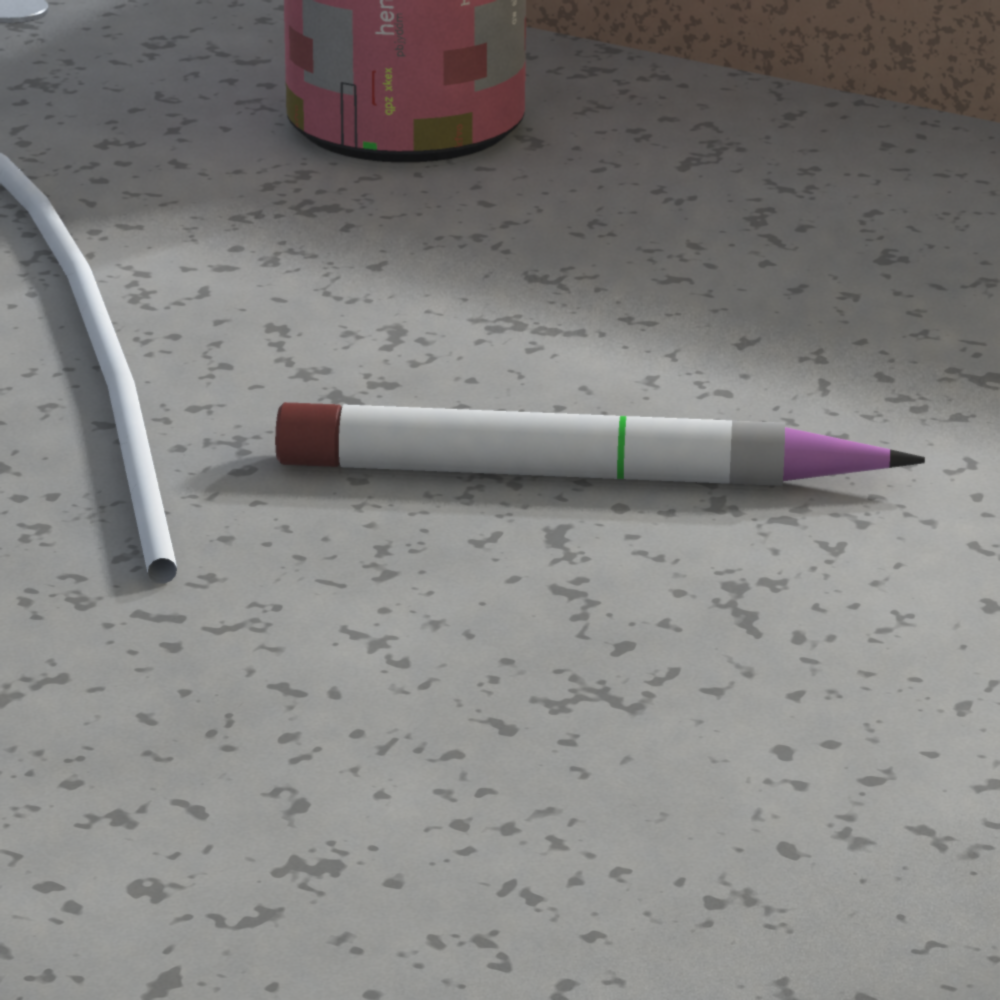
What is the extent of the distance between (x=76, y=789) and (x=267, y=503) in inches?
4.70

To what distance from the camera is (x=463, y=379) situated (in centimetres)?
77.2

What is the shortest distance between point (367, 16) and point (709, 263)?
0.117 meters

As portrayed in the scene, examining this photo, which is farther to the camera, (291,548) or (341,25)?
(341,25)

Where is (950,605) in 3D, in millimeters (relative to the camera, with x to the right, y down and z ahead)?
(92, 22, 676)

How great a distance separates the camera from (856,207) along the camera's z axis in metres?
0.869

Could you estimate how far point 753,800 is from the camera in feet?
2.000

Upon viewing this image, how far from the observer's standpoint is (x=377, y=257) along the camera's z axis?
0.836m

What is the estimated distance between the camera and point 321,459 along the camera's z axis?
725mm

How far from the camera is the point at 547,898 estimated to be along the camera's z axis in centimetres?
58.1

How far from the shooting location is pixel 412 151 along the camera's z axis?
35.01 inches

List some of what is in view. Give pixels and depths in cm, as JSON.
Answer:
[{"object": "marker", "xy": [567, 445], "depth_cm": 71.9}]

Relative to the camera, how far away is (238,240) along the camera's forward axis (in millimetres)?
845

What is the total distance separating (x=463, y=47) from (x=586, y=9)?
0.111m

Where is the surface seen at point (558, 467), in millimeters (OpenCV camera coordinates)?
(13, -7, 721)

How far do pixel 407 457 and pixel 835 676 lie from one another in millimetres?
120

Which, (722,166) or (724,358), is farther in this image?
(722,166)

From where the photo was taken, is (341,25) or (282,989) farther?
(341,25)
